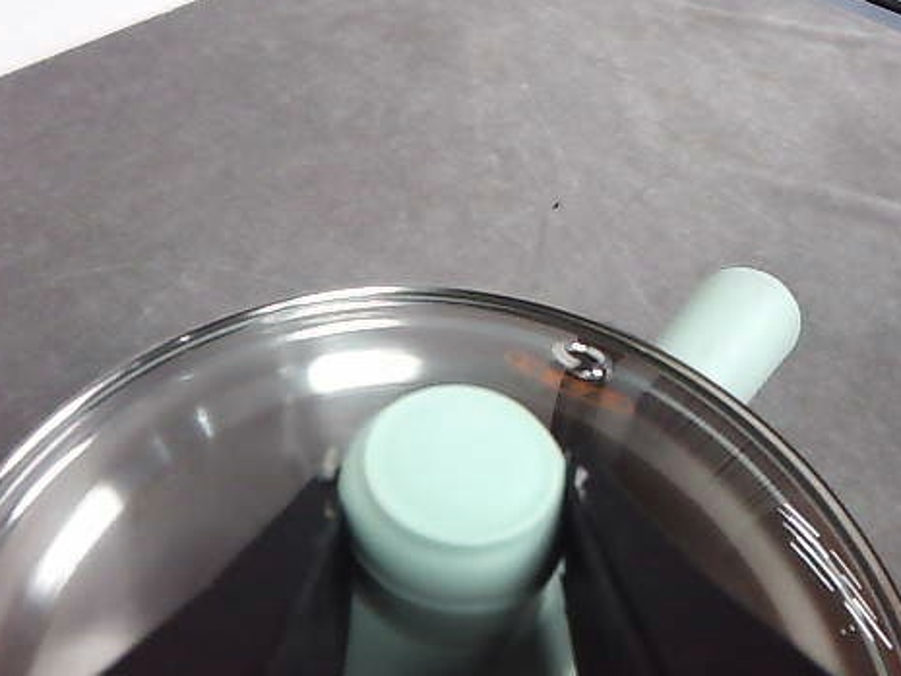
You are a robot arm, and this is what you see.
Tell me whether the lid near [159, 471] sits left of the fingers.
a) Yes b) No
a
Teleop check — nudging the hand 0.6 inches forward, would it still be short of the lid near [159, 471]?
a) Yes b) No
a
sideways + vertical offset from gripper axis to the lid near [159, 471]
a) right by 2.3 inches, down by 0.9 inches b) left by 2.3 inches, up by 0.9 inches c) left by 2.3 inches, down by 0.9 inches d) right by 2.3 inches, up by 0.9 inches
c
